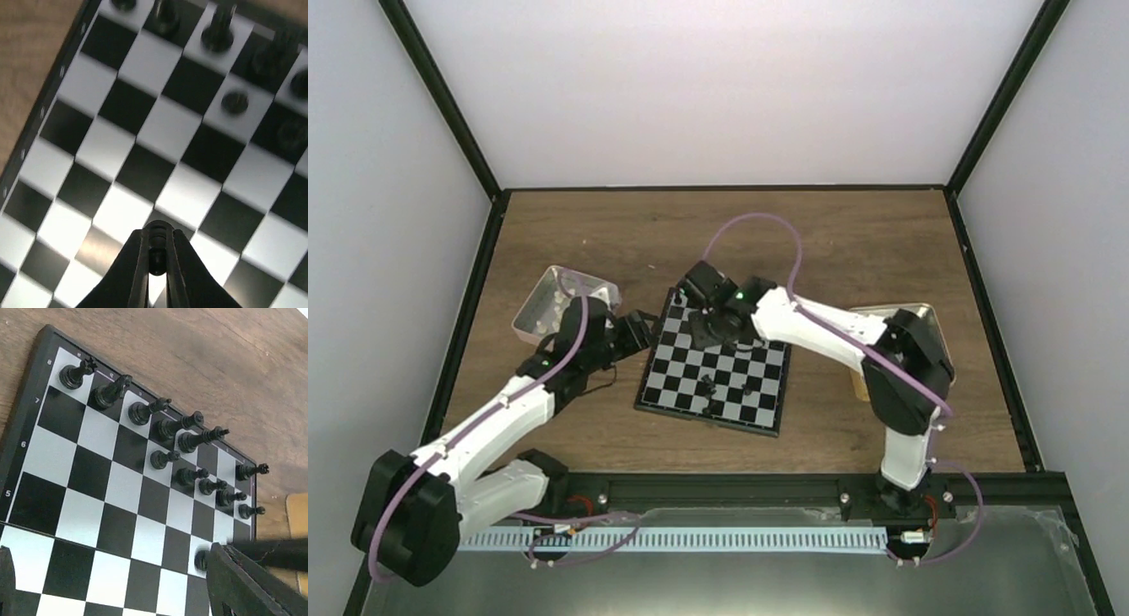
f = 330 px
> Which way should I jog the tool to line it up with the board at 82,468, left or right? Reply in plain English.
Going by the photo, left.
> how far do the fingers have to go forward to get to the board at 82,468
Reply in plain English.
Something like 0.128 m.
